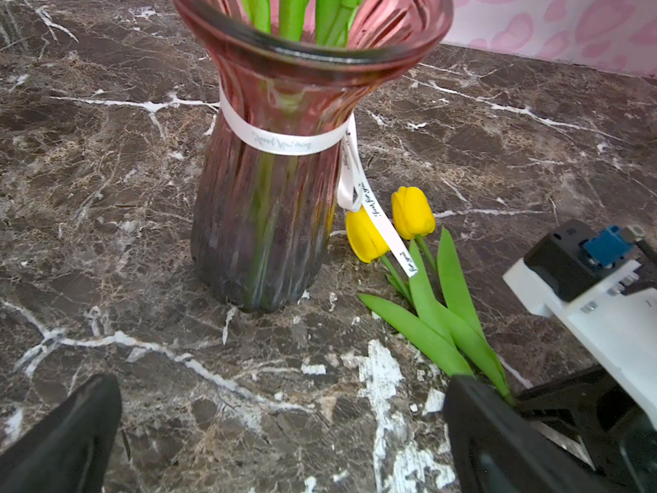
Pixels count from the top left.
<question>Euclidean distance, fingertips → the flower at (413, 218)? Roughly is fine.</question>
<answer>Approximately 241 mm.</answer>
